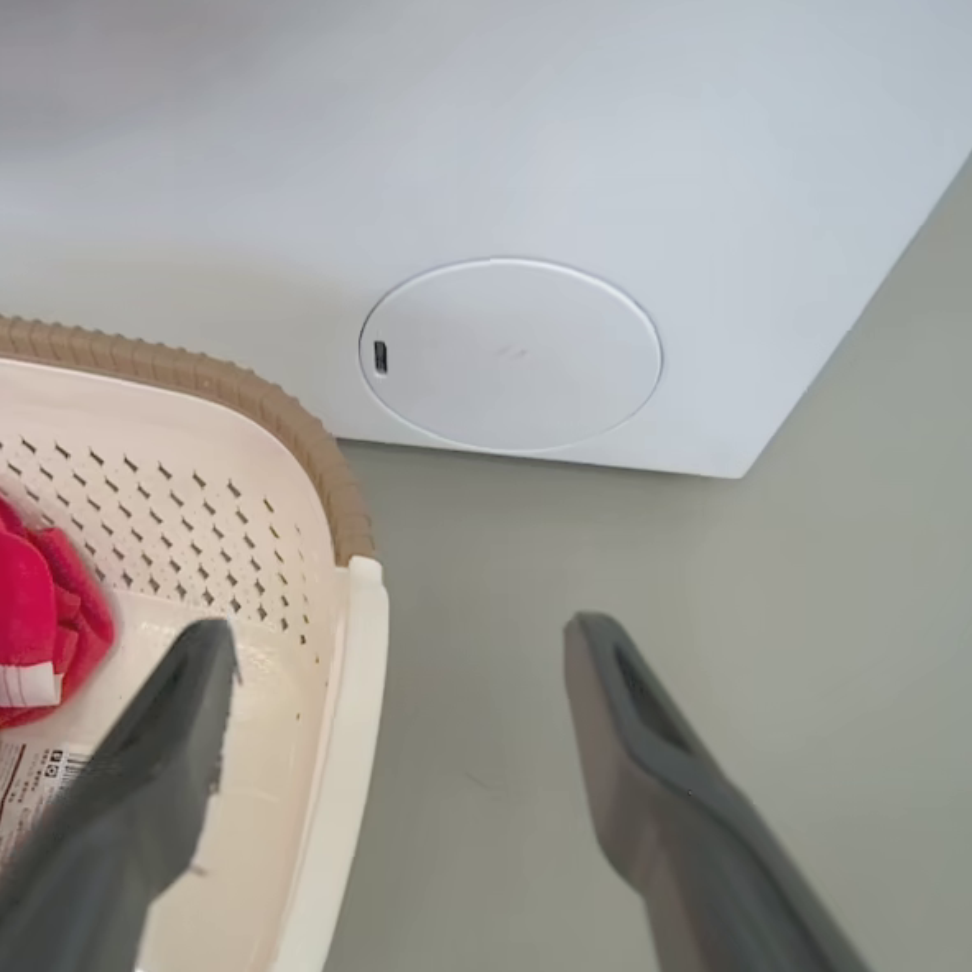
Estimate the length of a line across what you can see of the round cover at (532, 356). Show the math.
Physical size ~ 10.4 cm
Edge pixels: (361, 356), (663, 356)
Size in pixels = 663 - 361 = 302 px
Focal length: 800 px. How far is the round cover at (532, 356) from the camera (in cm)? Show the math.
Distance = focal length * physical size / size in pixels = 800 * 10.4 / 302 = 27.5 cm
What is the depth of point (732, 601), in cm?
33.9
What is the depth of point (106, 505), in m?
0.290
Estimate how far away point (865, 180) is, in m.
0.193
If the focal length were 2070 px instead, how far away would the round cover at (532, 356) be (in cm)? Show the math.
Distance = focal length * physical size / size in pixels = 2070 * 10.4 / 302 = 71.3 cm
